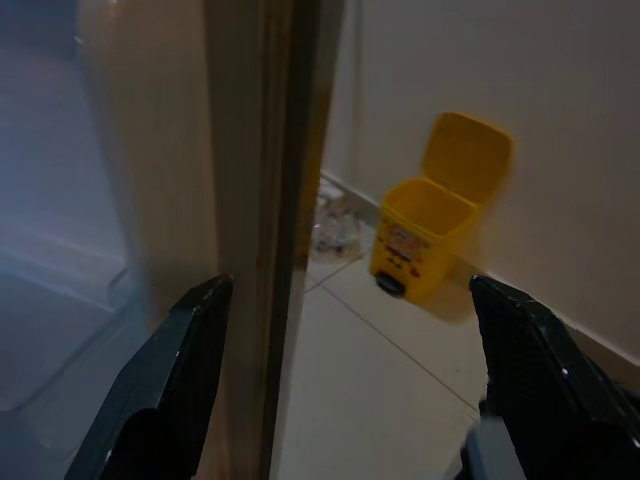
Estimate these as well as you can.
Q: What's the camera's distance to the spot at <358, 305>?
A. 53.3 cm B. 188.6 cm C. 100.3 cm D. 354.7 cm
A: C. 100.3 cm
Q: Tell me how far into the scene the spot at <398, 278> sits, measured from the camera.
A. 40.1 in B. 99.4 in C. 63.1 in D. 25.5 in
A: A. 40.1 in
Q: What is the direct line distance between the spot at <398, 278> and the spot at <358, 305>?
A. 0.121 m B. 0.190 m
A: A. 0.121 m
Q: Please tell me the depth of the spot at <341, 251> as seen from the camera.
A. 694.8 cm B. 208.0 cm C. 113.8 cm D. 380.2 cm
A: C. 113.8 cm
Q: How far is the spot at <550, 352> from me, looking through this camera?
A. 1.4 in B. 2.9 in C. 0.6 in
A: B. 2.9 in
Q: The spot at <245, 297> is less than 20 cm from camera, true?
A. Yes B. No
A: A. Yes
